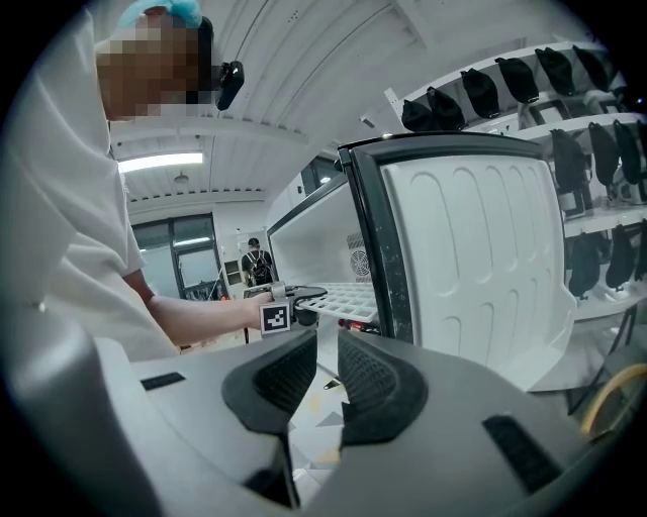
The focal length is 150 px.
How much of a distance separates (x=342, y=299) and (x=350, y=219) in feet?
0.76

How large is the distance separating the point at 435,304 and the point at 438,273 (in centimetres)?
3.6

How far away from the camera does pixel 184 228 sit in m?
2.47

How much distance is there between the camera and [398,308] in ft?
0.49

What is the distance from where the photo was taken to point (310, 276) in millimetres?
554

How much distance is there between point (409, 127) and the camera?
0.56 m

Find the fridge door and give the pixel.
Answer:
[475, 263]

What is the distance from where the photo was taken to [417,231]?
0.14m

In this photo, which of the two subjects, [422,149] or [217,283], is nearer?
[422,149]

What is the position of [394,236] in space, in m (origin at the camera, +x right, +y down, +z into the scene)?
(0.069, -0.020, 0.147)

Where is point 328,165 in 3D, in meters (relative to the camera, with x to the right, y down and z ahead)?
(0.055, -3.349, 5.129)

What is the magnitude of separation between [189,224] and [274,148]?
2.36 meters

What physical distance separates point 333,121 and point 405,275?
2.16 meters

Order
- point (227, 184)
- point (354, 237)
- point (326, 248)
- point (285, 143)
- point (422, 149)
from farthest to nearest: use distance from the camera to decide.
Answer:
point (227, 184) > point (285, 143) > point (326, 248) > point (354, 237) > point (422, 149)

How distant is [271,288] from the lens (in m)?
0.30

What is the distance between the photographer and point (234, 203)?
2.96 meters

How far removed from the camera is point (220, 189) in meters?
2.65

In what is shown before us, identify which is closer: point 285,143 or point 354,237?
point 354,237
